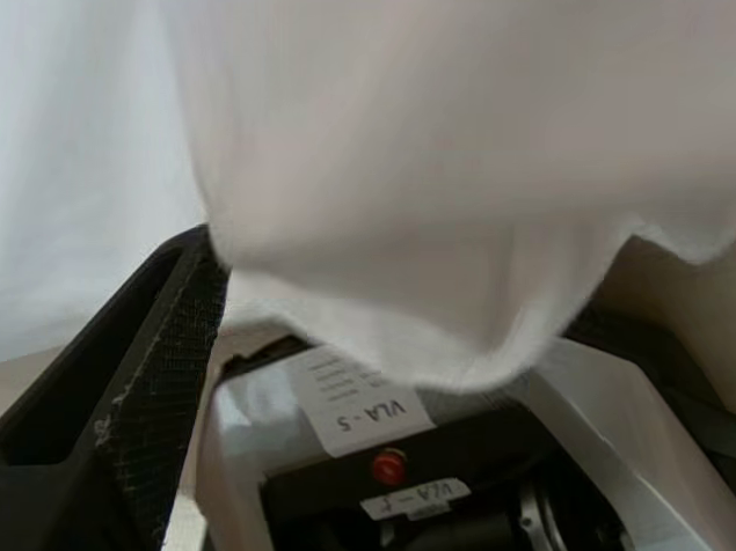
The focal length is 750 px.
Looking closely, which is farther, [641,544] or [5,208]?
[641,544]

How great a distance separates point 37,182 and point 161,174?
0.036m

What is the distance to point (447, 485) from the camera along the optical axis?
0.636 m

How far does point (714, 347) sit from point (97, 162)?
2.408ft

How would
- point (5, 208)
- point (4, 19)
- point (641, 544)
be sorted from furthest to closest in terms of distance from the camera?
point (641, 544) > point (5, 208) > point (4, 19)

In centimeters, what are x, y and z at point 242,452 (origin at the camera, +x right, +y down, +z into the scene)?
(-11.0, 15.9, 69.2)

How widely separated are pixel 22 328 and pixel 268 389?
0.395m

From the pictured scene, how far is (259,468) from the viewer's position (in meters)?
0.693

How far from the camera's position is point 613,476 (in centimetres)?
57.5

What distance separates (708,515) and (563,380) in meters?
0.164

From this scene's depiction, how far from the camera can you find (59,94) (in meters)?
0.192

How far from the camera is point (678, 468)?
0.564 meters

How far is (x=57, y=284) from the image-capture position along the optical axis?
244mm

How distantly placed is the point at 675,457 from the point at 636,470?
0.104ft

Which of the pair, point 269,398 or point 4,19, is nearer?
point 4,19

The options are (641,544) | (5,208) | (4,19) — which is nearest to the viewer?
(4,19)

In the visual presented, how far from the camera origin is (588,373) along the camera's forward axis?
562mm

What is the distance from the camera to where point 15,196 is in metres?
0.219

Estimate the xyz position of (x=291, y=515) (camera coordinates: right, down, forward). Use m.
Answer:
(-0.068, 0.220, 0.698)

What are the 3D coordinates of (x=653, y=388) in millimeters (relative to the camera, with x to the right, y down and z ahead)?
(222, 88, 559)

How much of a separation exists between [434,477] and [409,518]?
0.056 m

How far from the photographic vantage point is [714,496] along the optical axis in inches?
22.34
